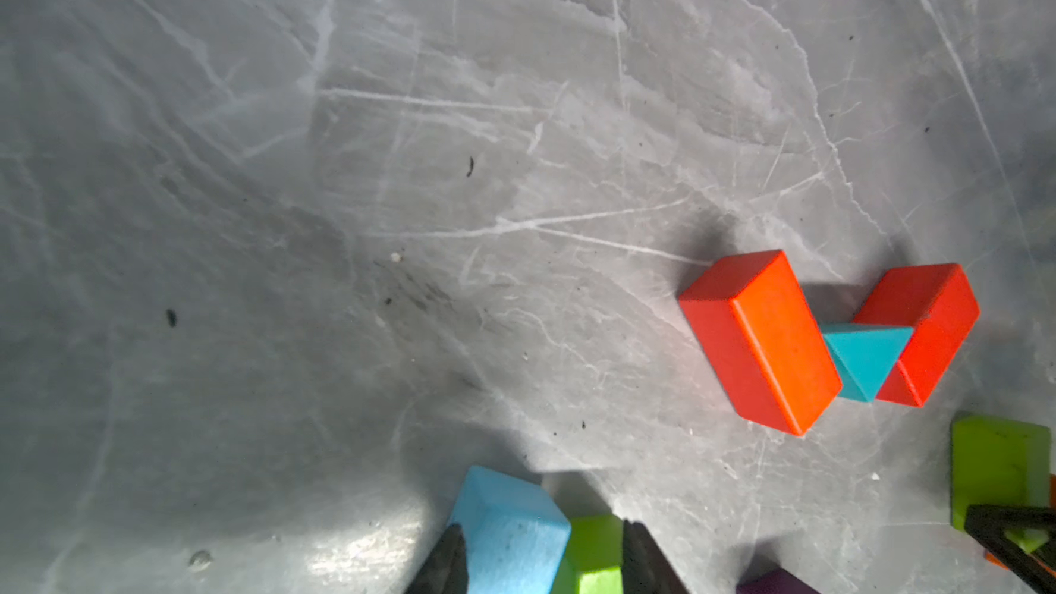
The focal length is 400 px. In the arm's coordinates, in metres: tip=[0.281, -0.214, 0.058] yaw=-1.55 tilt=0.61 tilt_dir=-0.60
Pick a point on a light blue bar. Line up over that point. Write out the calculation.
Light blue bar: pixel (512, 577)
Going straight down, the gripper lands at: (539, 517)
Offset right in the image ≈ -0.007 m
Offset up in the image ≈ -0.013 m
Image right, in the arm's axes = (cos(yaw), sin(yaw)) = (cos(-1.55), sin(-1.55)) = (0.021, -1.000)
Image up, in the arm's axes = (-sin(yaw), cos(yaw)) = (1.000, 0.021)
Move = offset right × image right + offset up × image up = -0.007 × (0.021, -1.000) + (-0.013) × (1.000, 0.021) = (-0.013, 0.007) m
Target = tip + move = (0.281, -0.214) + (-0.013, 0.007) = (0.268, -0.207) m
Distance to move = √((-0.013)² + 0.007²) = 0.015 m
Lined up already (within 0.02 m)? 0.015 < 0.02, so yes
